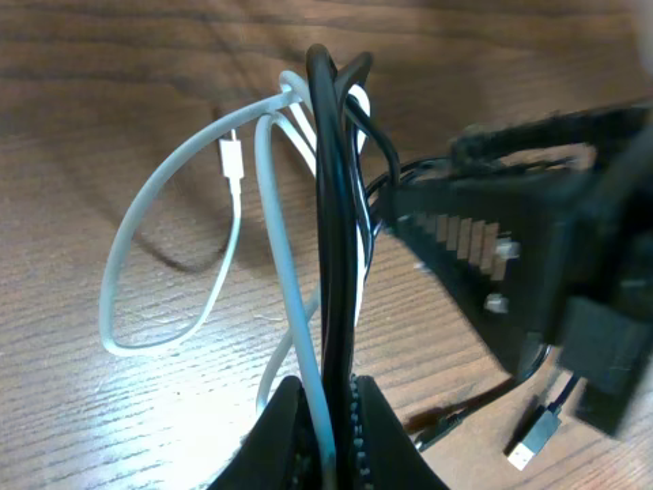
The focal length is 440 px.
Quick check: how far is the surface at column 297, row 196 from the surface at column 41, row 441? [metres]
0.151 m.
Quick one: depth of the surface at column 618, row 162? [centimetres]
11.7 cm.
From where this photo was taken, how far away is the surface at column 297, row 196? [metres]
0.216 m.
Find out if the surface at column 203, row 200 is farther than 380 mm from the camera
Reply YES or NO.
NO.
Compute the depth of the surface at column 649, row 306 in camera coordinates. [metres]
0.093 m.
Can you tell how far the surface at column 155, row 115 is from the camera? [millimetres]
191 mm.
